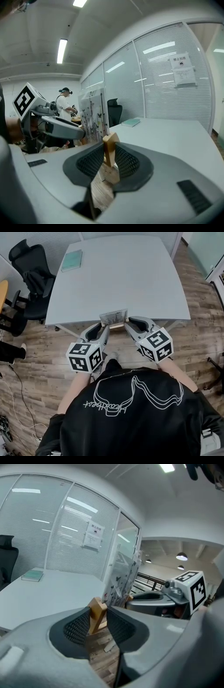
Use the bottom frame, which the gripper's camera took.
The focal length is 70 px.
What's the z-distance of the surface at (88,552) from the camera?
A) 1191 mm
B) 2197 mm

A

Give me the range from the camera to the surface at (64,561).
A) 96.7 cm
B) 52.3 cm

A

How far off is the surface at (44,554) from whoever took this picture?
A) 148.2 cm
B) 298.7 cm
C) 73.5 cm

C

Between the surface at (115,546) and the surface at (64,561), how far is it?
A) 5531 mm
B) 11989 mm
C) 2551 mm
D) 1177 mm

D

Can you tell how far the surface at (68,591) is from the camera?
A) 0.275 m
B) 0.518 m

B

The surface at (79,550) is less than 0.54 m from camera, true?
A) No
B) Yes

A

